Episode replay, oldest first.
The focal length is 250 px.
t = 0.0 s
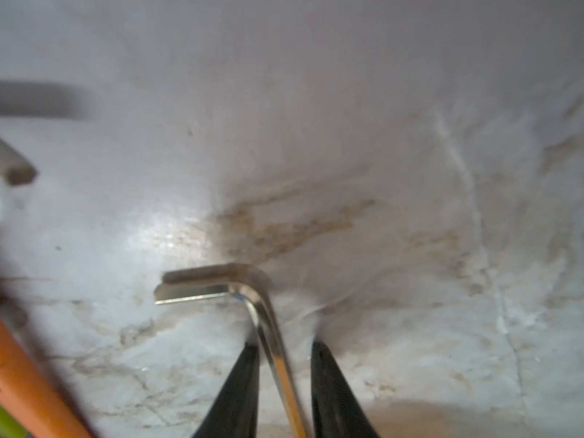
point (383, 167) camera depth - 0.06 m.
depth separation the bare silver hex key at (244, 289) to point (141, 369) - 0.02 m.
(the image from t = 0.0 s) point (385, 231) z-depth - 0.07 m.
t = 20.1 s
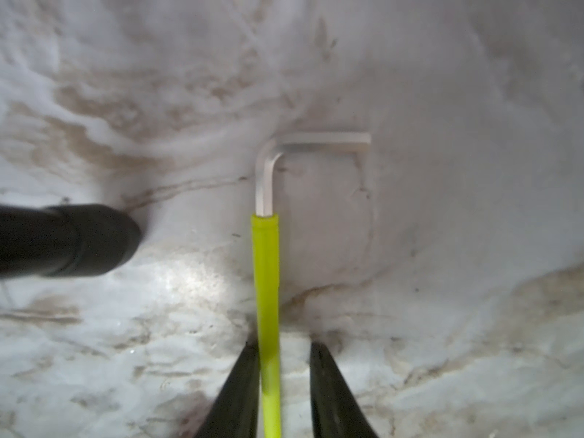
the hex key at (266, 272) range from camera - 0.08 m.
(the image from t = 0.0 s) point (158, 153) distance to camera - 0.06 m.
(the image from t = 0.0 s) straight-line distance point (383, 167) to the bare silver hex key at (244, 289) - 0.05 m.
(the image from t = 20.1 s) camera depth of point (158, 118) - 0.07 m.
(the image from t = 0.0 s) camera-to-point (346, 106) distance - 0.05 m.
